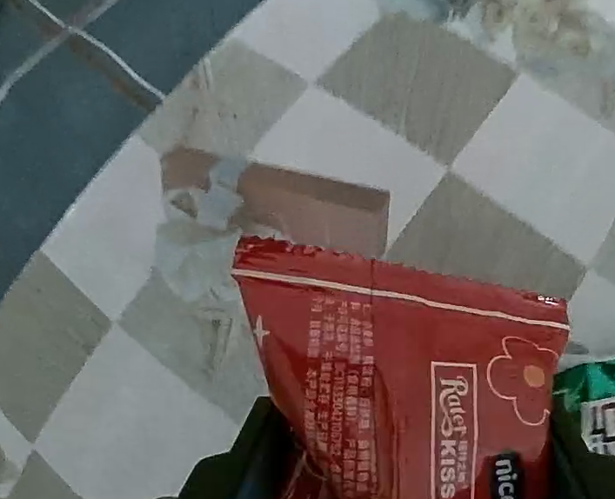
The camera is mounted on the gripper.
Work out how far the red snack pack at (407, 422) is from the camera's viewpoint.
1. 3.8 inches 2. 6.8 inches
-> 1
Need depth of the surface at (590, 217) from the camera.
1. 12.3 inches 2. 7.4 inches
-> 2
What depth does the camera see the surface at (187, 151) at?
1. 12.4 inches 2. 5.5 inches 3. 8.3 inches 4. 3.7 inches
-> 3
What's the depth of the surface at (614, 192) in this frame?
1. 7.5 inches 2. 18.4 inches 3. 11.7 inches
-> 1
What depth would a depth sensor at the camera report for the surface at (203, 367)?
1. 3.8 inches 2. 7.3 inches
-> 2
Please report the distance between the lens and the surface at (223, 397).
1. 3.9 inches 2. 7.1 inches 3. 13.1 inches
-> 2
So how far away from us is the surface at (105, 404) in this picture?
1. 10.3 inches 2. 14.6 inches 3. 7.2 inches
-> 3
